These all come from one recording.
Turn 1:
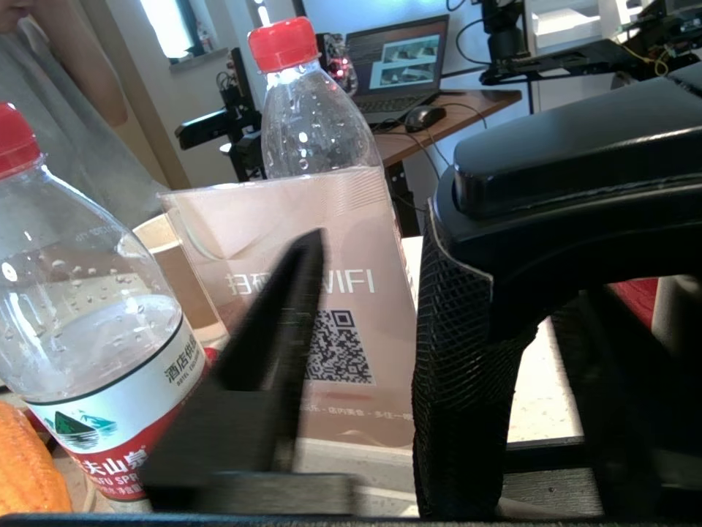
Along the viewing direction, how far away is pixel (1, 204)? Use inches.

6.2 in

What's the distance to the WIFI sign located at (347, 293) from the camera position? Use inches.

7.8 in

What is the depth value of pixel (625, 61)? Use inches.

40.5 in

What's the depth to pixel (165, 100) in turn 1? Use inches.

116.0 in

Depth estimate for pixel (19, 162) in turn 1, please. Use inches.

6.2 in

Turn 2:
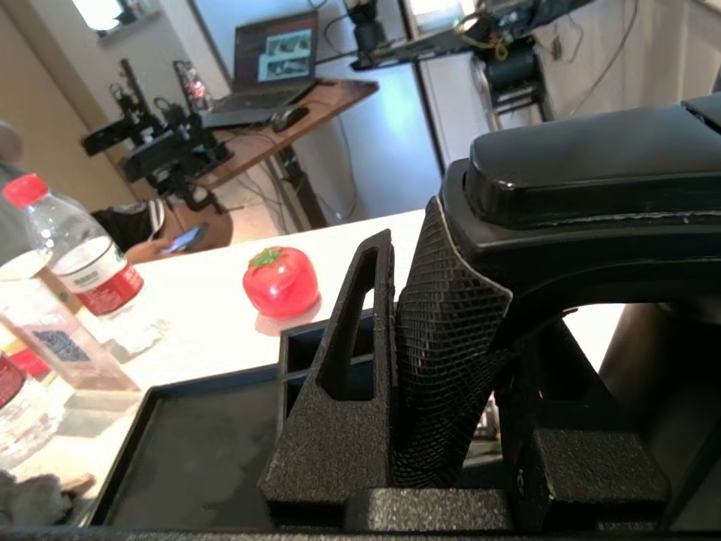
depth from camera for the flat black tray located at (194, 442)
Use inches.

16.9 in

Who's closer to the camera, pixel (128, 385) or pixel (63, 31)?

pixel (128, 385)

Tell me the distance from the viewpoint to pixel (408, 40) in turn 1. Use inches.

48.9 in

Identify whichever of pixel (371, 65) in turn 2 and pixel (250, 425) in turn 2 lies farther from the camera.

pixel (371, 65) in turn 2

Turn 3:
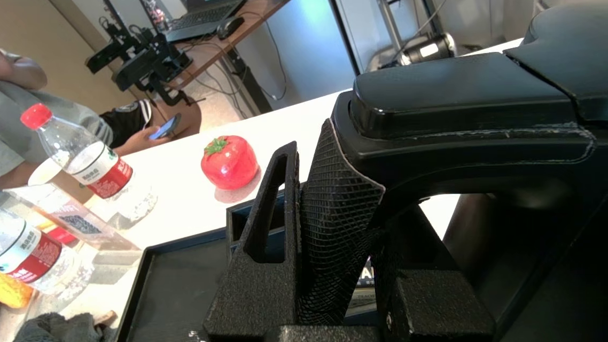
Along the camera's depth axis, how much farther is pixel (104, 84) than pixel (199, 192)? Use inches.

84.2 in

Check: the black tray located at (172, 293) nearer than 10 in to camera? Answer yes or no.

no

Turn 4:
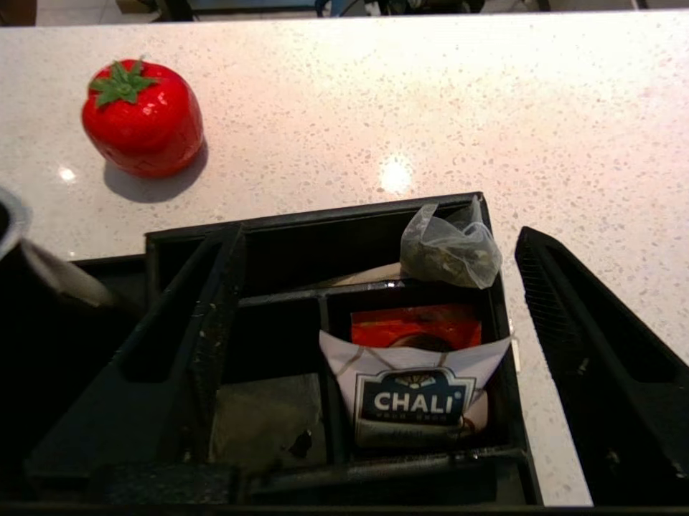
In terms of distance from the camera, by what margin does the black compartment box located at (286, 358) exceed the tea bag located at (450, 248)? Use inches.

2.4 in

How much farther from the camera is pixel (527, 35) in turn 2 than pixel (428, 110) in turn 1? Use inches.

8.5 in

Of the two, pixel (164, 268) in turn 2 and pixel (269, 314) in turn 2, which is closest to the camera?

pixel (269, 314) in turn 2

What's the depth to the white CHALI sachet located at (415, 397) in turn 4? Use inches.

7.8 in

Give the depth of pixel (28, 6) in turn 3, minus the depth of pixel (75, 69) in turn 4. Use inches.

74.6 in

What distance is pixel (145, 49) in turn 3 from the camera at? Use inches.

40.3 in

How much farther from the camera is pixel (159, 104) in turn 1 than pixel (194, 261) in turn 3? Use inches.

95.8 in

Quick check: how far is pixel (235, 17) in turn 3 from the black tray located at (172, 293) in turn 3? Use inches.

37.8 in

